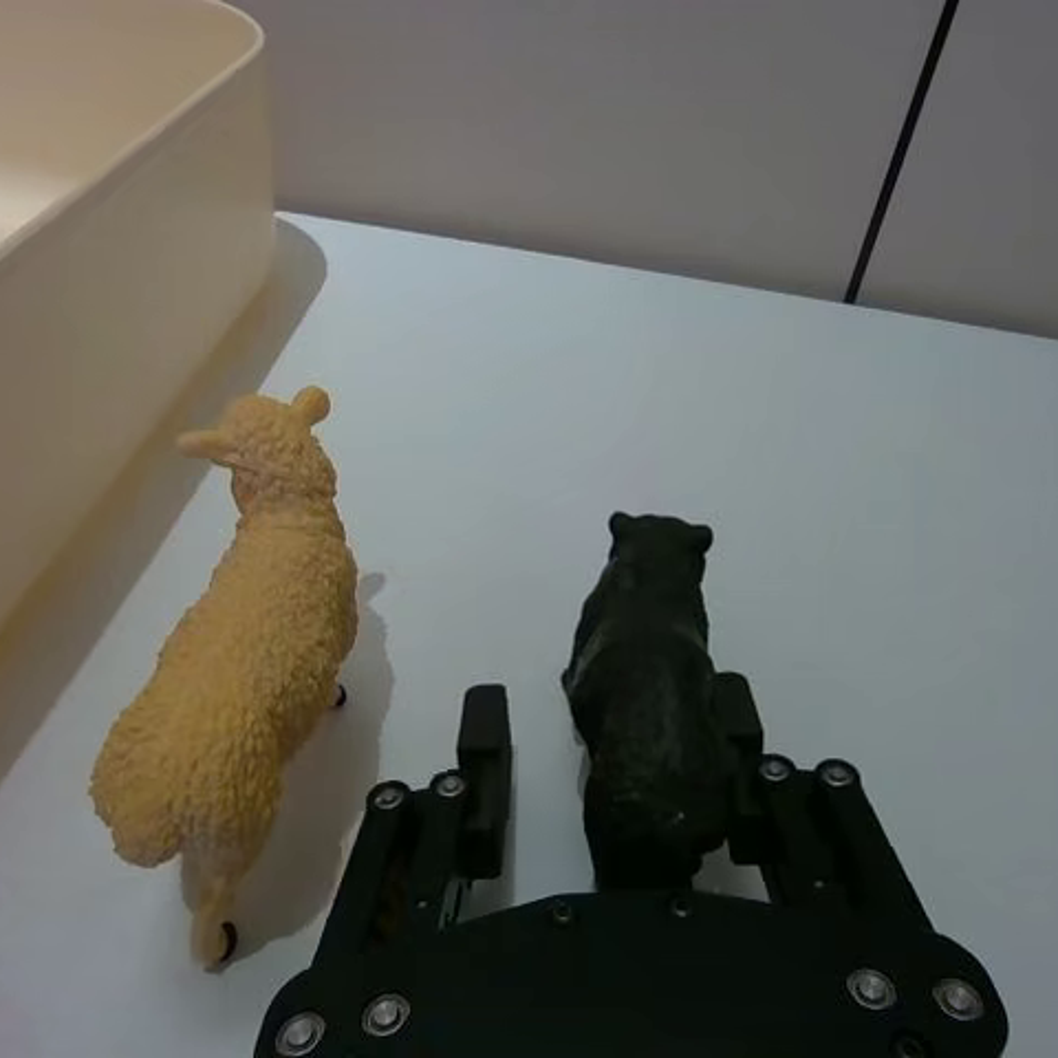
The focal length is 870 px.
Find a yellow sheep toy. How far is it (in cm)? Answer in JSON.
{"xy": [247, 640], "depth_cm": 14.2}
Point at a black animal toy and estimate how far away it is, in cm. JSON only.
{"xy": [644, 664], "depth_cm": 15.4}
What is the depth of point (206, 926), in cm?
15.0
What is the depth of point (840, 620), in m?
0.239
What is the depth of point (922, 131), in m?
0.324
